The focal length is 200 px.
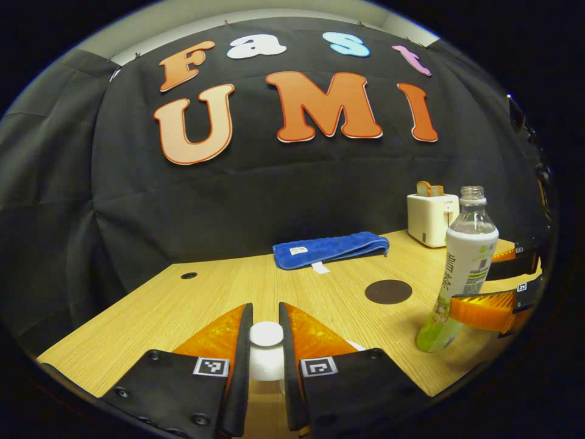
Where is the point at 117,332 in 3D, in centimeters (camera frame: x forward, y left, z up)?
(19.1, 32.0, -24.8)

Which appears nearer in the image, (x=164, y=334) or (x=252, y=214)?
(x=164, y=334)

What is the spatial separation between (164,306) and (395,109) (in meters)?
1.021

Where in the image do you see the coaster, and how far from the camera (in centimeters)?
[388,291], 33.8 centimeters

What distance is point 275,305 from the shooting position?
13.94 inches

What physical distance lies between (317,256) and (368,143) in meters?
0.469

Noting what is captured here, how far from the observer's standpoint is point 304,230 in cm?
68.6

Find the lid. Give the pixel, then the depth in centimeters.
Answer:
(267,333), 10.0 centimeters

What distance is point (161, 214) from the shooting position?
0.580 meters

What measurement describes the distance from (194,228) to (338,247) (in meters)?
0.497

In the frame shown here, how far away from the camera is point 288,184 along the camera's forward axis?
0.638 meters

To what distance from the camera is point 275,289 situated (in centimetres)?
42.7

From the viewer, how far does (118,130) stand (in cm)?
45.0

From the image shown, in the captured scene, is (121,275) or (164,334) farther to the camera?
(121,275)

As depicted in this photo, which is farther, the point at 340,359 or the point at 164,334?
the point at 164,334

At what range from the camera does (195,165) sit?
58.0 cm

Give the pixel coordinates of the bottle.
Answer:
[463, 267]

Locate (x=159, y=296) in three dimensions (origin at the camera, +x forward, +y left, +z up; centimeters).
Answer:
(38.5, 33.8, -22.9)

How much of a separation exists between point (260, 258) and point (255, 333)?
1.871 ft

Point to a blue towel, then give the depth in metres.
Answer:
(329, 250), 0.588 metres

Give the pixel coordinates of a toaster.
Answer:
[432, 217]

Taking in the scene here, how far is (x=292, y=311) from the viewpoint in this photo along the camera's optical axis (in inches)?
5.08
